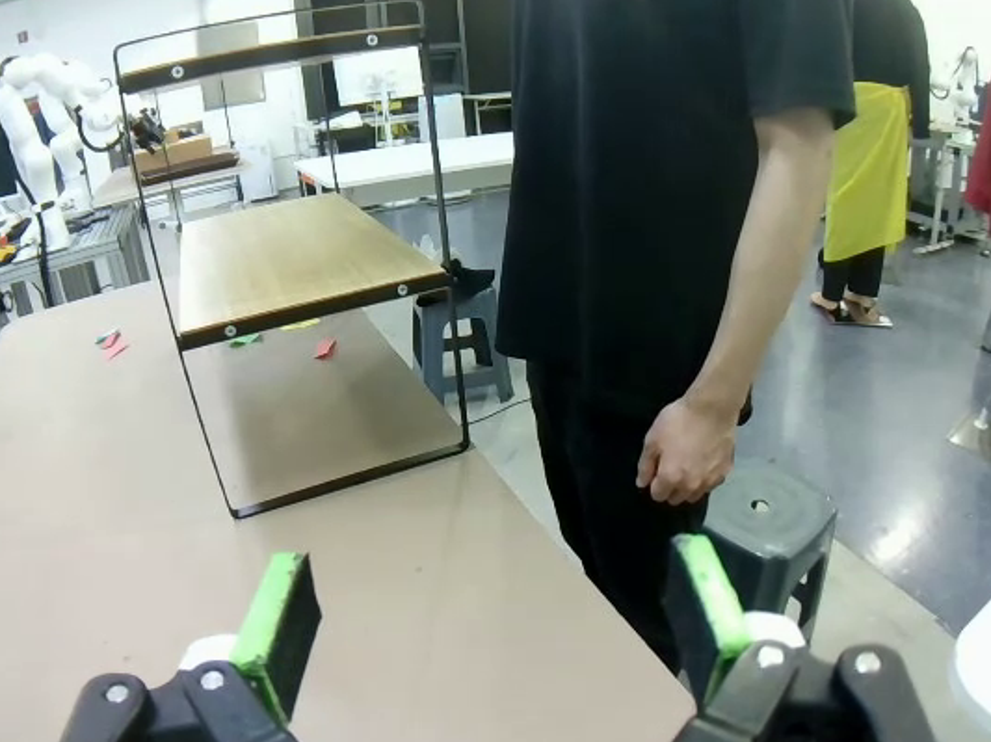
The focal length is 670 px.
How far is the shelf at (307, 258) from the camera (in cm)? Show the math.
True span ≈ 20.2 cm
Edge pixels: (179, 288), (398, 237)
Span in the image = √((398 − 179)² + (288 − 237)²) = 225 px
Distance = focal length × true span ÷ span in the image = 670 × 20.2 ÷ 225 = 60.2 cm
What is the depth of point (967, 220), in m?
4.096
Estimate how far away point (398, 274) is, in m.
0.513
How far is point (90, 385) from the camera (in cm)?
76.4
